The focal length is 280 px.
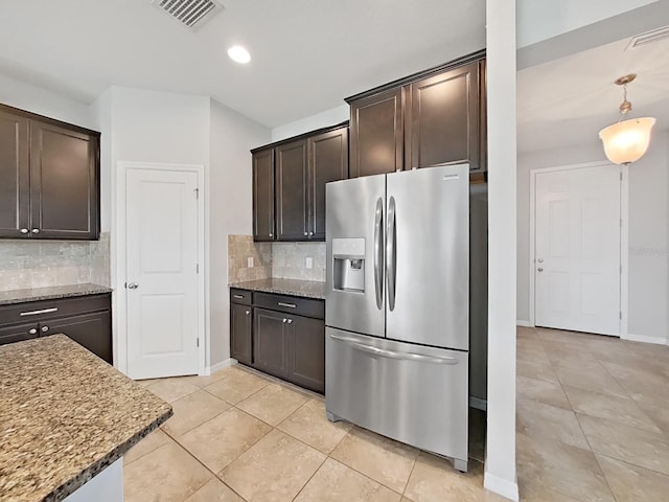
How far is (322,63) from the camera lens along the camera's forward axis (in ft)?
7.60

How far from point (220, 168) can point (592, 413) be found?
4.03 metres

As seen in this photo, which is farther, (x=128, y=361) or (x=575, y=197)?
(x=575, y=197)

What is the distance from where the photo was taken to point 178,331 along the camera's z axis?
281 cm

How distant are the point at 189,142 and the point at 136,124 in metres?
0.48

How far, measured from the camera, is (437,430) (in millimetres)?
1652

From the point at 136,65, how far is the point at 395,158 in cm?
234

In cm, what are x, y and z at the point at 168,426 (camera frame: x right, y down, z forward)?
(-123, 130, 204)

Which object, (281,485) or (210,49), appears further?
(210,49)

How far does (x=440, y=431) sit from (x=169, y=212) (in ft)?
9.66

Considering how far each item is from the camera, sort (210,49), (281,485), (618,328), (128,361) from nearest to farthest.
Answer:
(281,485)
(210,49)
(128,361)
(618,328)

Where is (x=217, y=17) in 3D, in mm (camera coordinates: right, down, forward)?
(-786, -1576, 1855)

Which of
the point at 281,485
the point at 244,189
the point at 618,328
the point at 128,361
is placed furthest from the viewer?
the point at 618,328

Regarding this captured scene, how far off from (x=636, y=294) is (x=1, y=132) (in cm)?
726

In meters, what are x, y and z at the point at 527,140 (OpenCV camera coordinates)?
(2.81, -1.61, 4.01)

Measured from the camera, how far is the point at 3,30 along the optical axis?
195 cm

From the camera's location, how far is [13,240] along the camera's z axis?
2436mm

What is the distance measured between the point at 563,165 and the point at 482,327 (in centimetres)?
380

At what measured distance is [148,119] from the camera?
2.73 meters

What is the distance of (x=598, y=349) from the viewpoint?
3.48m

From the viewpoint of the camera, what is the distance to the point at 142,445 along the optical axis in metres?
1.85

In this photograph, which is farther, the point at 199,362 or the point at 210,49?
the point at 199,362

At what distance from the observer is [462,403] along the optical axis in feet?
5.24
